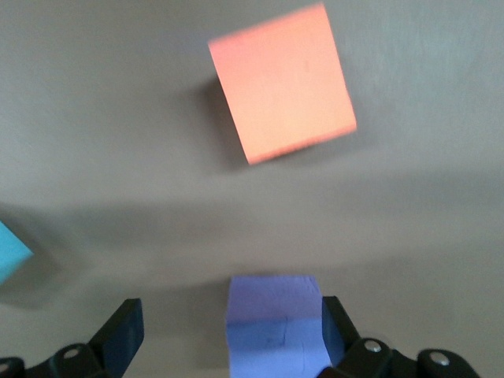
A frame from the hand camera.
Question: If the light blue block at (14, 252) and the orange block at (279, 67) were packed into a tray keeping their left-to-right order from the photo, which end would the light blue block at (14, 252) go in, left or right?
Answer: left

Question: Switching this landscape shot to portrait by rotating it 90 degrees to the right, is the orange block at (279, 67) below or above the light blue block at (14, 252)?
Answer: below

